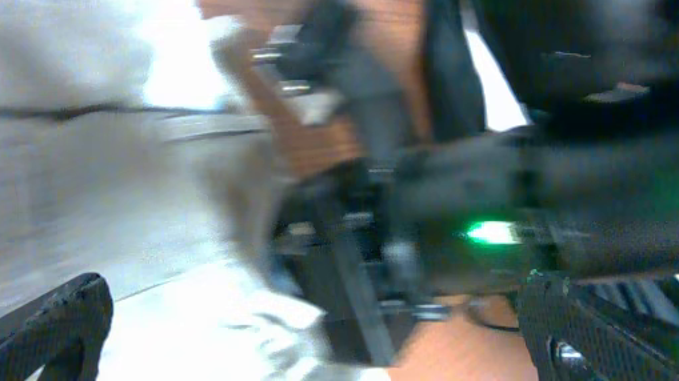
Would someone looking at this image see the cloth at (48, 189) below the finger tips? no
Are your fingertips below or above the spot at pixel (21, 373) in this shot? above
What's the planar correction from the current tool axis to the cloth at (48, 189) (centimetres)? 13 centimetres left, 4 centimetres down
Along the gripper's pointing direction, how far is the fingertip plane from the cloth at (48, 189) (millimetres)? 100 millimetres
